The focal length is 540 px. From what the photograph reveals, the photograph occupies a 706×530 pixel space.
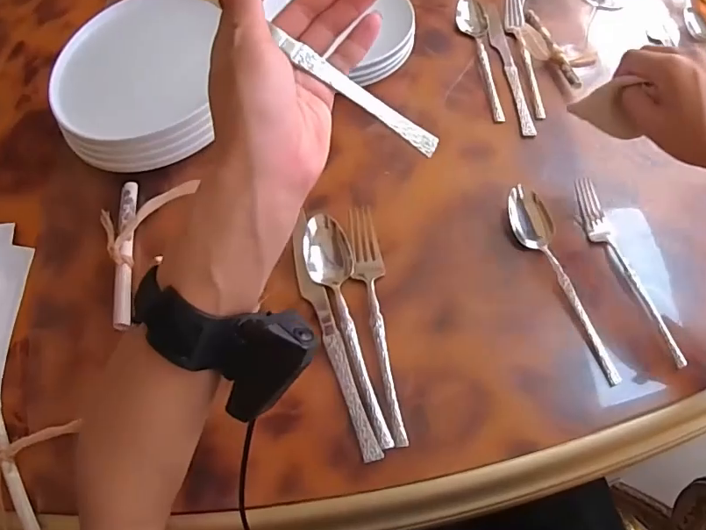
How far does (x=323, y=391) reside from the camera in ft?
1.323

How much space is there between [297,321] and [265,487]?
0.161 meters

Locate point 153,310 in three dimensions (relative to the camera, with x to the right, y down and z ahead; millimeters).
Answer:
(-104, 26, 267)

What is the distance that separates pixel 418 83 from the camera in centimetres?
55.9

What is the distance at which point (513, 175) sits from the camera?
492 millimetres

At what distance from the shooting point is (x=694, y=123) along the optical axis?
1.035 ft

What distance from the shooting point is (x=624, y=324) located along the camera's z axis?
1.354 ft

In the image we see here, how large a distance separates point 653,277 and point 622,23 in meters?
0.388

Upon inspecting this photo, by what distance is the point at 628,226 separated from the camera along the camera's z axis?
452mm

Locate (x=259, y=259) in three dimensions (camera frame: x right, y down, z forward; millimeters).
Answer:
(-48, -2, 274)

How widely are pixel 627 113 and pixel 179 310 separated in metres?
0.343

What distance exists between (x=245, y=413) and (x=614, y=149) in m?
0.439

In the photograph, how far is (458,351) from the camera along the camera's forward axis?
414 millimetres

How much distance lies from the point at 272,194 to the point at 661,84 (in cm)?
28.4

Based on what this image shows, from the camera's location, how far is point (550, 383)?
0.399 metres

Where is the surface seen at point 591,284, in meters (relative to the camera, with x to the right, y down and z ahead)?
(0.203, 0.020, 0.434)

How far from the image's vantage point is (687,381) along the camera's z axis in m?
0.391
